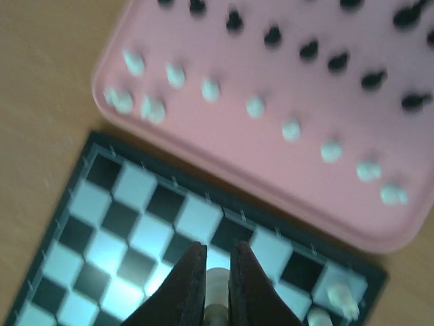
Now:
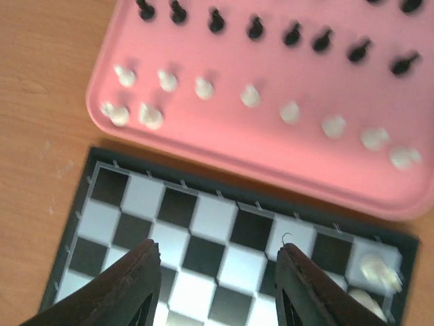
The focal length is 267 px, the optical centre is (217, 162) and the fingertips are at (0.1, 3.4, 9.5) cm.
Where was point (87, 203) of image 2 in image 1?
[81, 183]
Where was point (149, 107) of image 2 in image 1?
[153, 99]
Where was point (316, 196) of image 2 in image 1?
[300, 215]
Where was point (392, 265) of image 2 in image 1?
[356, 292]
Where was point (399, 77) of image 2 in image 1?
[407, 112]
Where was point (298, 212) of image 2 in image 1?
[279, 227]
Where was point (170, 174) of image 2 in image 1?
[163, 169]
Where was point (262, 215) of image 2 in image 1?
[245, 225]
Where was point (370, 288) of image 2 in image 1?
[331, 309]
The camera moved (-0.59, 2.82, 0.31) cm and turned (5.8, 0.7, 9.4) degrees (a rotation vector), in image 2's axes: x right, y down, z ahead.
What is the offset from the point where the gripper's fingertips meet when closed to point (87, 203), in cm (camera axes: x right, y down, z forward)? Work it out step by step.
Match in image 1: (81, 183)
Lens distortion: small
Without the rotation = (81, 183) rotated by (-5.8, -0.7, -9.4) degrees = (82, 234)
Disparity in y = 234 - 203 = 31 px
Pixels from centre = 234 - 162 = 72 px
Depth = (focal length * move down - pixels from centre * move ahead) / disparity = (267 * 2.82 - 72 * 0.31) / 31 = (752.94 - 22.32) / 31 = 730.62 / 31 = 23.6 cm
Right of the camera = (x - centre x) * depth / focal length = (87 - 217) * 23.6 / 267 = -11.5 cm
Down from the camera = (y - centre y) * depth / focal length = (203 - 162) * 23.6 / 267 = 3.6 cm
Offset = (right, down, depth) - fingertips = (-11.5, 3.6, 23.6) - (0.1, 3.4, 9.5) = (-11.6, 0.2, 14.1) cm
If I closed now, would that point be between the fingertips? no
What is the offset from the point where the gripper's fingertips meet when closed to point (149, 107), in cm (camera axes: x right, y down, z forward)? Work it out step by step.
Match in image 1: (153, 99)
Lens distortion: small
Without the rotation = (153, 99) rotated by (-5.8, -0.7, -9.4) degrees = (144, 138)
Disparity in y = 138 - 107 = 31 px
Pixels from centre = 138 - 162 = -24 px
Depth = (focal length * move down - pixels from centre * move ahead) / disparity = (267 * 2.82 - (-24) * 0.31) / 31 = (752.94 - (-7.44)) / 31 = 760.38 / 31 = 24.5 cm
Right of the camera = (x - centre x) * depth / focal length = (149 - 217) * 24.5 / 267 = -6.2 cm
Down from the camera = (y - centre y) * depth / focal length = (107 - 162) * 24.5 / 267 = -5.0 cm
Offset = (right, down, depth) - fingertips = (-6.2, -5.0, 24.5) - (0.1, 3.4, 9.5) = (-6.3, -8.4, 15.0) cm
If I closed now, would that point be between the fingertips? no
